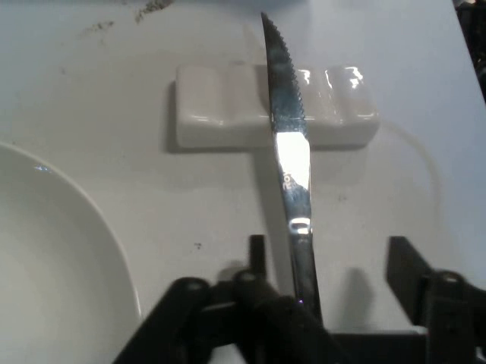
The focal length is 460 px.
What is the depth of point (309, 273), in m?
0.209
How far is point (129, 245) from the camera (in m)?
0.212
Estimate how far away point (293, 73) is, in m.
0.234
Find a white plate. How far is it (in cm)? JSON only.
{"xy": [70, 310], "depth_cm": 19.0}
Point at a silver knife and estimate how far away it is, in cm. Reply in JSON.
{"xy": [289, 124], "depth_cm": 22.5}
